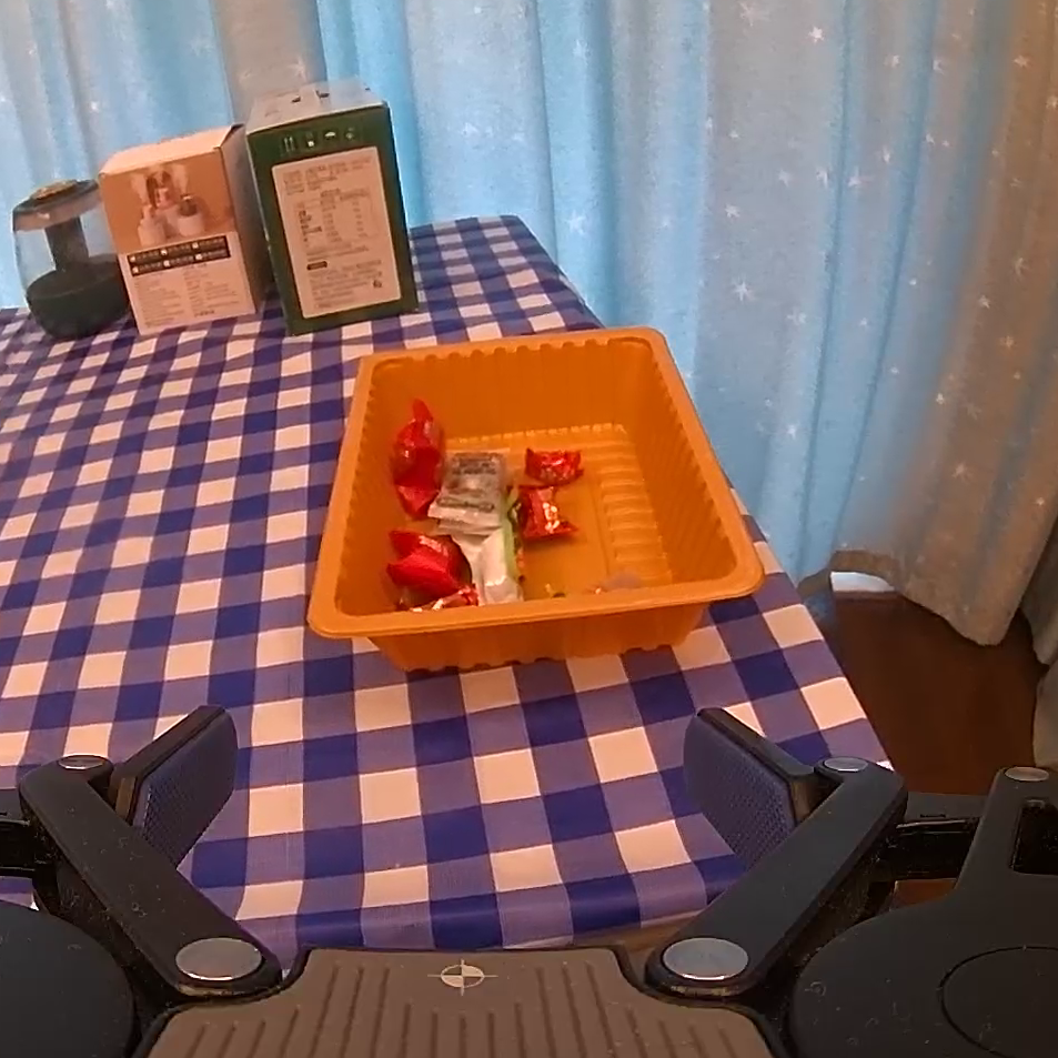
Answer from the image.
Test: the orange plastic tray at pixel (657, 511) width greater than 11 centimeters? yep
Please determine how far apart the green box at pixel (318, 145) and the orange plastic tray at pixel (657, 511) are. about 43.1 centimeters
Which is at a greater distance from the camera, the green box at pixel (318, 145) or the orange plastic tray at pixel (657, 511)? the green box
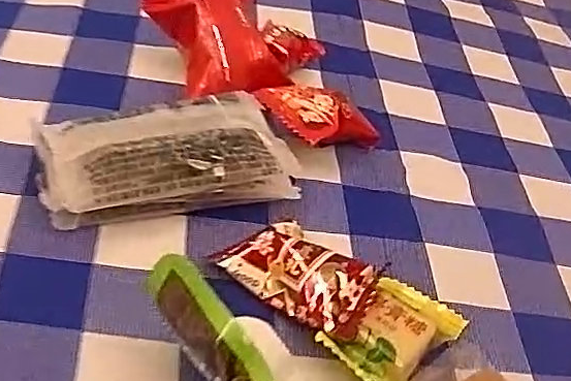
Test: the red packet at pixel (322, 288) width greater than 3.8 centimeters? nope
